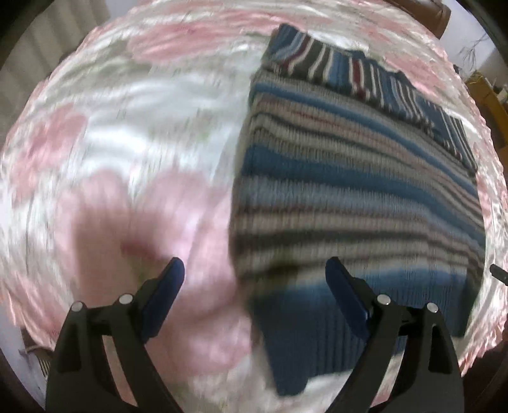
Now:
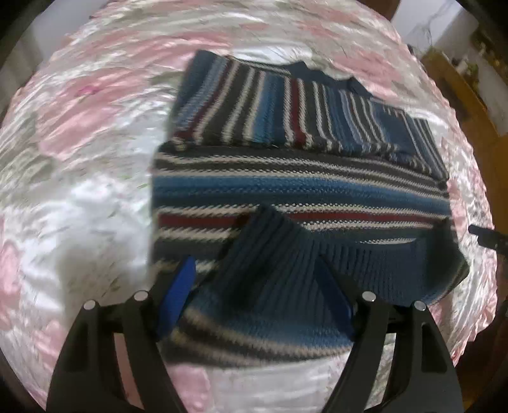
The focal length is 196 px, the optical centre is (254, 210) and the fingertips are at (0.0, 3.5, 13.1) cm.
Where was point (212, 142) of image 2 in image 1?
[300, 75]
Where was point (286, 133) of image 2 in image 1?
[351, 85]
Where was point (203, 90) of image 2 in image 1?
[291, 47]
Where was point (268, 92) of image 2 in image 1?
[337, 60]
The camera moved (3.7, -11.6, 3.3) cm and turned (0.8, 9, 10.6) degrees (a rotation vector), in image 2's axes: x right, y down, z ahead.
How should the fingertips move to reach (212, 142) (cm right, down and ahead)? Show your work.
In image 1: (300, 75)
Lens distortion: too large to triangulate
Estimated depth ≈ 19.2 cm
Right of the camera ≈ -4.3 cm
Down from the camera ≈ -7.1 cm
From the fingertips = (right, down, depth) - fingertips = (-4.3, -7.1, 19.2) - (0.0, 3.5, 13.1) = (-4.3, -10.6, 6.1) cm
Between the fingers? no
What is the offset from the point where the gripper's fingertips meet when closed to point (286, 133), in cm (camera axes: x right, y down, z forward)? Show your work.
In image 1: (351, 85)
Lens distortion: too large to triangulate
Estimated depth ≈ 21.0 cm
Right of the camera ≈ 3.6 cm
Down from the camera ≈ -8.7 cm
From the fingertips = (right, down, depth) - fingertips = (3.6, -8.7, 21.0) - (0.0, 3.5, 13.1) = (3.6, -12.2, 7.9) cm
Between the fingers? no
